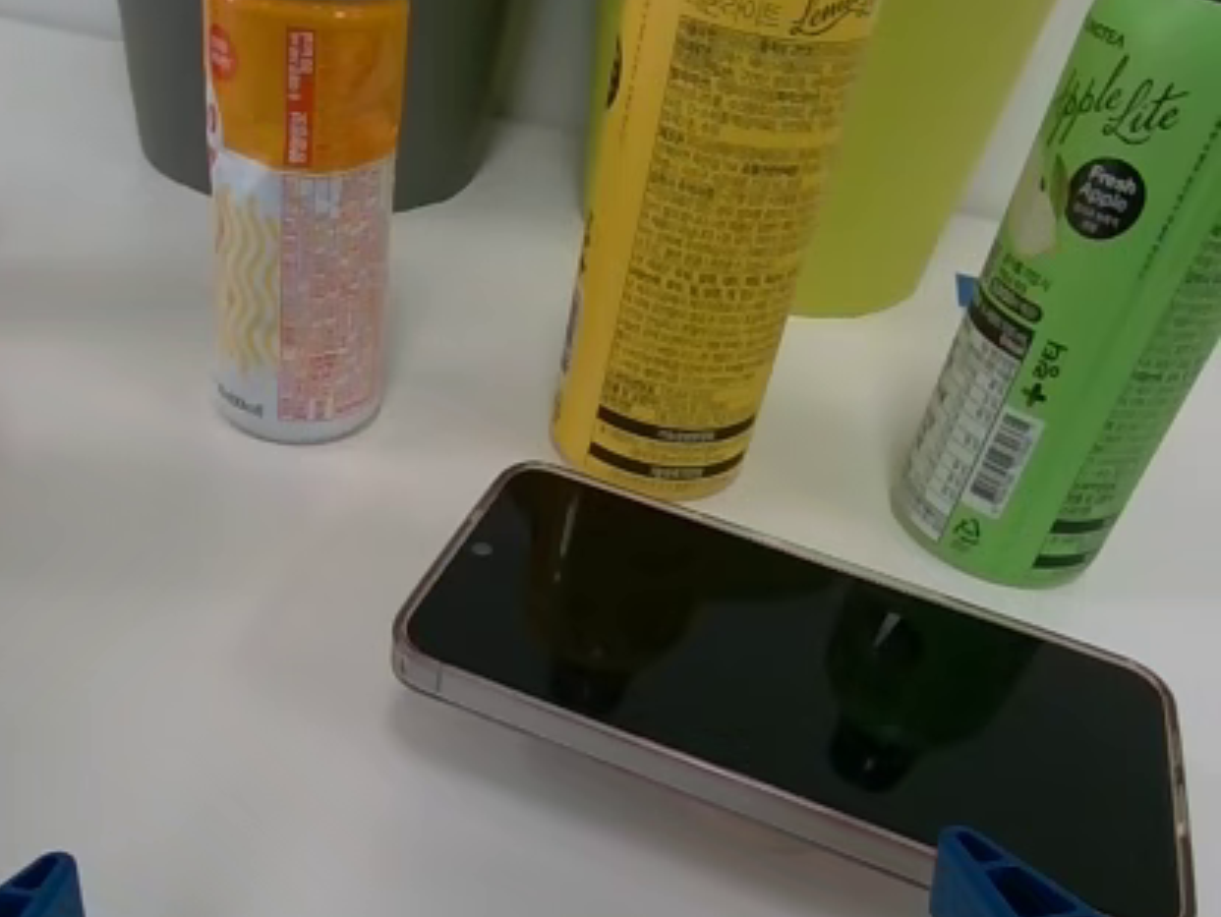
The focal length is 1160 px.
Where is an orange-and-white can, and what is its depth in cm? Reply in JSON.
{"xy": [302, 184], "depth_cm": 30.2}
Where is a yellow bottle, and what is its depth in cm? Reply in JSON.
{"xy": [718, 110], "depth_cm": 28.1}
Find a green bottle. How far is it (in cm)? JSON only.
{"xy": [1066, 305], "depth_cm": 29.4}
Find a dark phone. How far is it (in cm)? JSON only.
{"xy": [791, 694], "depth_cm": 24.2}
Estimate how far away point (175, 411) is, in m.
0.361
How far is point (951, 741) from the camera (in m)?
0.237
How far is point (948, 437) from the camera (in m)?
0.337
